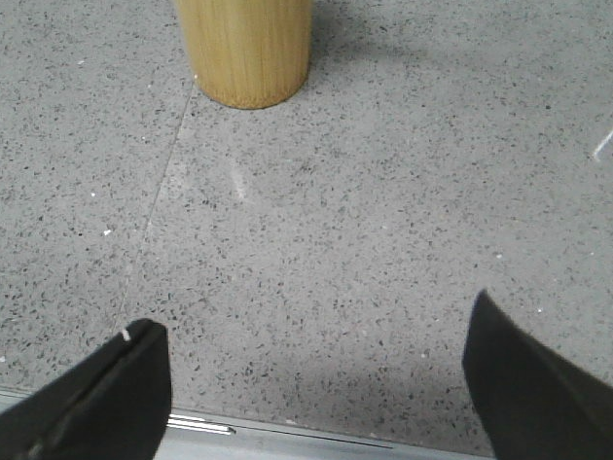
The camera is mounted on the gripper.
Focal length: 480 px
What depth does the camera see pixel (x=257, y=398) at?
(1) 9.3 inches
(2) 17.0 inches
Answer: 1
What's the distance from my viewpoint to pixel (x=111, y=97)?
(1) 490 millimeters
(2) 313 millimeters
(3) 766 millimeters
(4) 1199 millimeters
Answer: 2
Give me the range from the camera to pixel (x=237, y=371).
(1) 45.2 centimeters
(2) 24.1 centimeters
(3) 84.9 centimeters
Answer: 2
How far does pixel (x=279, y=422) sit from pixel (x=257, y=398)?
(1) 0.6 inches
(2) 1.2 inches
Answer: 1
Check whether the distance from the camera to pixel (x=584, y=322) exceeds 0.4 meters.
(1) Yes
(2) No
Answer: 2
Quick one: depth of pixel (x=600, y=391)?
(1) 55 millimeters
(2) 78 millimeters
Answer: 2
